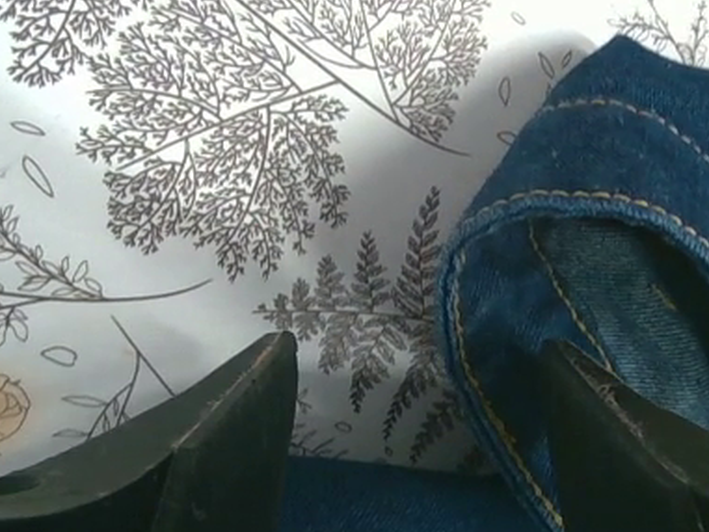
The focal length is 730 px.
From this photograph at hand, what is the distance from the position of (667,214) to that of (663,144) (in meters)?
0.024

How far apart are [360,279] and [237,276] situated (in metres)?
0.031

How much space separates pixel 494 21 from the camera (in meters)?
0.181

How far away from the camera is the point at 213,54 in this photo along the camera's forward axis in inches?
6.28

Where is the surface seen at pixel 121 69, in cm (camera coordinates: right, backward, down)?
(-4.7, -15.4, -4.0)

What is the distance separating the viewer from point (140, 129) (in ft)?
0.518

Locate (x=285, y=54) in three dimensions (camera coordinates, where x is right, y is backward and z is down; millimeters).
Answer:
(-15, -165, -47)

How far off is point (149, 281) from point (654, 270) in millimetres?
109

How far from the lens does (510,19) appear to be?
0.182m

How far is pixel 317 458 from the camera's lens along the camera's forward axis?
19.0cm

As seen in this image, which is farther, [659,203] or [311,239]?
[311,239]

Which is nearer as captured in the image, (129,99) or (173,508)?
(173,508)

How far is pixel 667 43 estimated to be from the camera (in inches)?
7.93

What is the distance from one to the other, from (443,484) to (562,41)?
0.121 m

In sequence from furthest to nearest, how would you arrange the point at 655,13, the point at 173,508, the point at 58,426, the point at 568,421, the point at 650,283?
the point at 655,13 > the point at 58,426 > the point at 650,283 > the point at 568,421 > the point at 173,508

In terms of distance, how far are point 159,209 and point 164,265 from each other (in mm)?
13

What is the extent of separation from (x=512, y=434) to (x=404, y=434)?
0.195ft

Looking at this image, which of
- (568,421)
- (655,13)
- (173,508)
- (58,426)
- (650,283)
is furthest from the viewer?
(655,13)

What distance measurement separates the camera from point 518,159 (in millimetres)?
138

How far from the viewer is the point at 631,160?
0.434 feet

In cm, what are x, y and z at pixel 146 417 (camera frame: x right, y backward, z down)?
(-2.8, -10.2, 2.1)

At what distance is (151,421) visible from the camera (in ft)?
0.329

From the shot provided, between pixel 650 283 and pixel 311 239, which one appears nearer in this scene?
pixel 650 283
